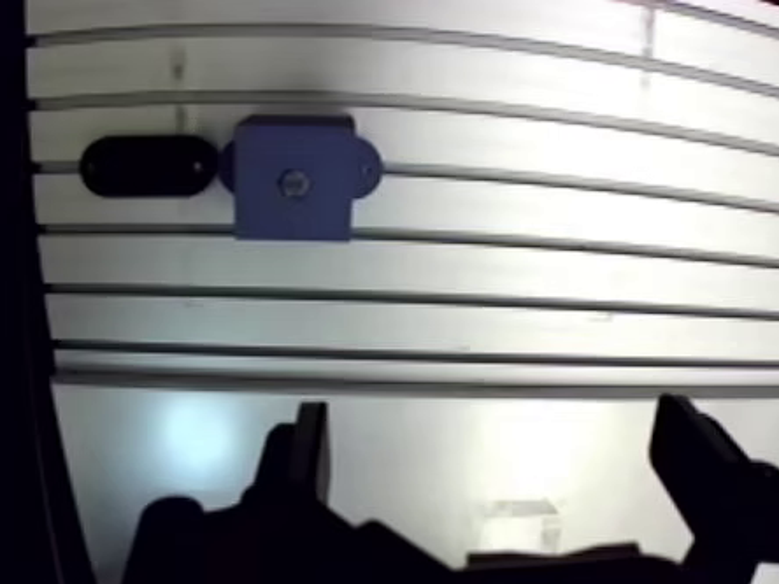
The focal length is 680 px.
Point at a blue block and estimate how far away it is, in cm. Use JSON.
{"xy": [271, 207], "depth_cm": 41.7}
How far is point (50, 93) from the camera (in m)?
0.44
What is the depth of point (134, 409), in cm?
53.8
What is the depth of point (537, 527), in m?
0.61
